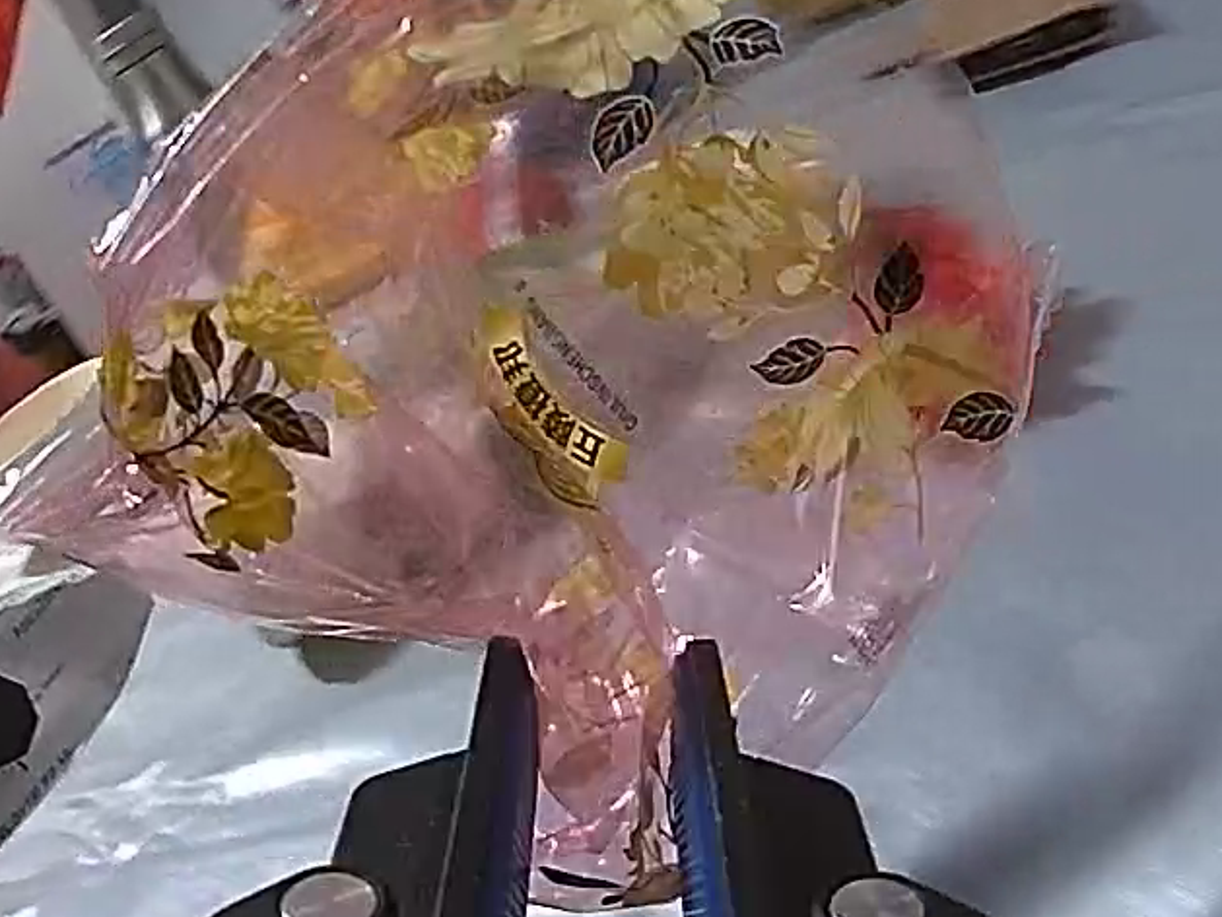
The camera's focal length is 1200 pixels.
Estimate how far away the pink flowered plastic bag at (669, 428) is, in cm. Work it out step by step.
Actual size ≈ 10.1 cm
Edges: (197, 118), (925, 596)
Size in pixels = √((925 − 197)² + (596 − 118)²) = 871 px
Distance from the camera = focal length × actual size ÷ size in pixels = 1200 × 10.1 ÷ 871 = 13.9 cm
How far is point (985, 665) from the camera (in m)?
0.221
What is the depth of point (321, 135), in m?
0.130
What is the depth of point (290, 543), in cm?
12.8
